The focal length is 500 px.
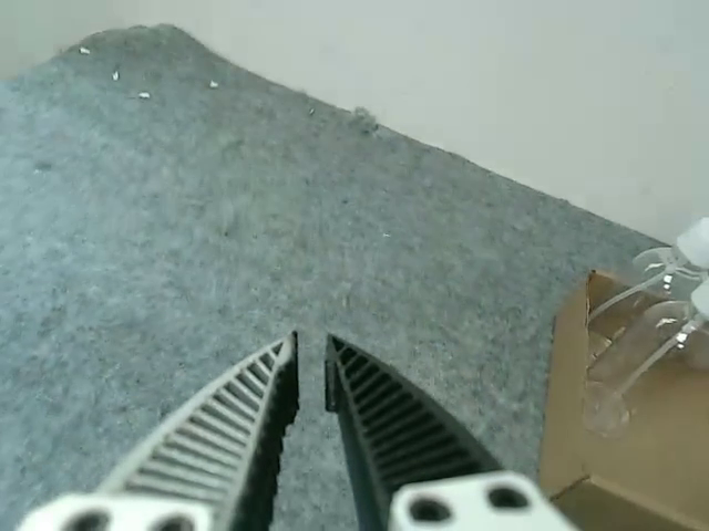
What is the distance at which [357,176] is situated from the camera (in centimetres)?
50.5

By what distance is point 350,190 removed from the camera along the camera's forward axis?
19.26 inches

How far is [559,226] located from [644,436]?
24.1 centimetres

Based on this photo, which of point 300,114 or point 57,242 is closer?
point 57,242

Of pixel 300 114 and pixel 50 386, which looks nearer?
pixel 50 386

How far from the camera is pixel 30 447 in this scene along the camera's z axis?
0.268 metres

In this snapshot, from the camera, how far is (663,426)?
0.354m

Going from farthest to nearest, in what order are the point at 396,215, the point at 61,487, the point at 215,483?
the point at 396,215 > the point at 61,487 > the point at 215,483

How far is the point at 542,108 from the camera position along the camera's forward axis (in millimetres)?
522

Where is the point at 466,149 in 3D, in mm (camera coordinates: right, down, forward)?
(139, -132, 582)

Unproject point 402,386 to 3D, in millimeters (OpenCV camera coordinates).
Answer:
(12, 27, 111)

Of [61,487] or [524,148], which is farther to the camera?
[524,148]

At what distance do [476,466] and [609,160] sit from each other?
0.533 meters

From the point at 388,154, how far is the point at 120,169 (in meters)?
0.264

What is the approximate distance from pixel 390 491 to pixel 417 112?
540mm

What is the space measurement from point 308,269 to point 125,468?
1.089 ft

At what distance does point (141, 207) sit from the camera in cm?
39.7

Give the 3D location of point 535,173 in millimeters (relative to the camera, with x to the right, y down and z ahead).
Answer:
(213, -103, 569)

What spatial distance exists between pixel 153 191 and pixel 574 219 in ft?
1.382

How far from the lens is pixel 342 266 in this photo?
0.428 meters

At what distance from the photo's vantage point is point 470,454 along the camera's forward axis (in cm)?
8.8

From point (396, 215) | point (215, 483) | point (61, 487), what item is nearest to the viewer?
point (215, 483)

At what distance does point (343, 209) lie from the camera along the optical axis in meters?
0.471
